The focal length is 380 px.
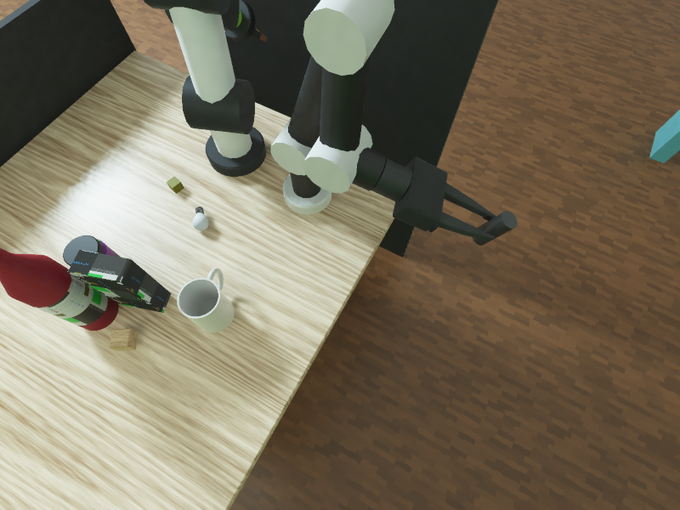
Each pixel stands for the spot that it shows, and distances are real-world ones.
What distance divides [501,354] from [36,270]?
153.7 centimetres

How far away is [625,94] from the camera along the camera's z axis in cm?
218.9

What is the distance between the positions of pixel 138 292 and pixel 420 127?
81.1 centimetres

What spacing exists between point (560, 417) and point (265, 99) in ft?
5.224

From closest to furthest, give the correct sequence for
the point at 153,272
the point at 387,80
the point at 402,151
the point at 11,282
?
the point at 11,282
the point at 153,272
the point at 387,80
the point at 402,151

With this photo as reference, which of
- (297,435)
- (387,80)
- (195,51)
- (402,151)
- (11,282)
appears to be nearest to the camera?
(11,282)

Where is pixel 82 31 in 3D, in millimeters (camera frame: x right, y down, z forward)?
(-634, -553, 948)

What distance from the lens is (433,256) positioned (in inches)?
68.93

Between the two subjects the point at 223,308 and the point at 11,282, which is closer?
the point at 11,282

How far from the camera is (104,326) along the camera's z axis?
2.437 ft

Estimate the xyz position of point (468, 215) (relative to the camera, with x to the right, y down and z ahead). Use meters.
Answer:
(0.618, -0.190, 1.844)

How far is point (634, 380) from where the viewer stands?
1525 mm

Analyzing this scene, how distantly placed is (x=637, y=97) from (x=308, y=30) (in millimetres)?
2520

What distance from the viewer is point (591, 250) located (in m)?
1.768

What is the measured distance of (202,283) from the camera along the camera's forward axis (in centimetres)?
69.9

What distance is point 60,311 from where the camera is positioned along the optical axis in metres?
0.637

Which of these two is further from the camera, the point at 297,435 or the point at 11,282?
the point at 297,435

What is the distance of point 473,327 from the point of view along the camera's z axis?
1.612 metres

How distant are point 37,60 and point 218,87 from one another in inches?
20.57

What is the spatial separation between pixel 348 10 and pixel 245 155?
51.7cm

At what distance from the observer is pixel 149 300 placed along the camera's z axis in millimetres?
700

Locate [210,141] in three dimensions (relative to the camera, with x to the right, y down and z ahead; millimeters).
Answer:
(-304, -266, 901)

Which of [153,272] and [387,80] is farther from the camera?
[387,80]
